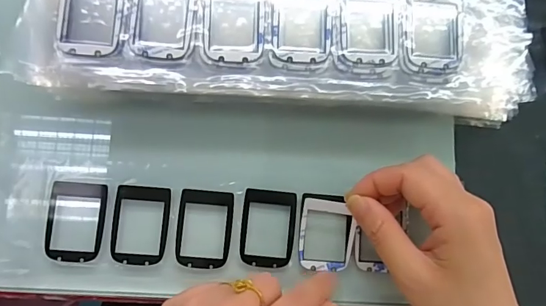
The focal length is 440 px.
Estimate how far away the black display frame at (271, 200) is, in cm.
29.3
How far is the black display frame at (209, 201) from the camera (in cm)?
29.0
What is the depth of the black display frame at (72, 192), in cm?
28.4
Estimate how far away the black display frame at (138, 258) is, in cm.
28.8
